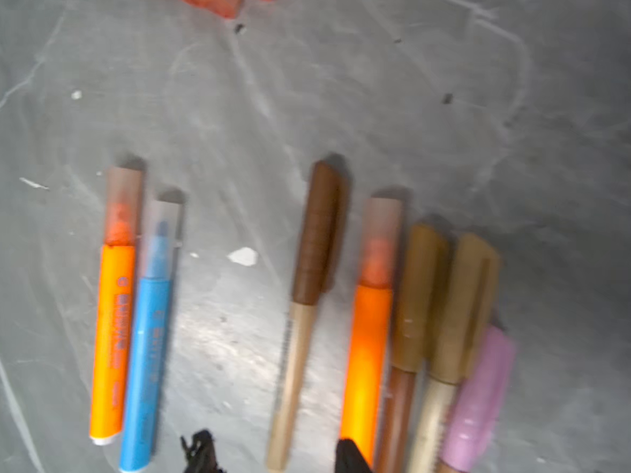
Which side of the fingers is the orange pen at pixel (112, 342) on, and how far over? Reply in plain English.
Probably 7.8 cm left.
Tell me whether the brown-capped pen at pixel (303, 303) is left or right of the end effector. Reply in plain English.
Right, I think.
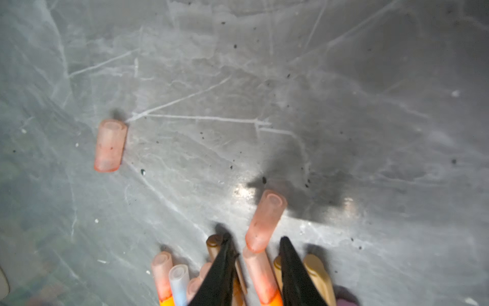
Which side of the fingers is the translucent orange-red cap at pixel (265, 220) on, and how far over? Reply in plain English.
Probably 0.7 cm right.
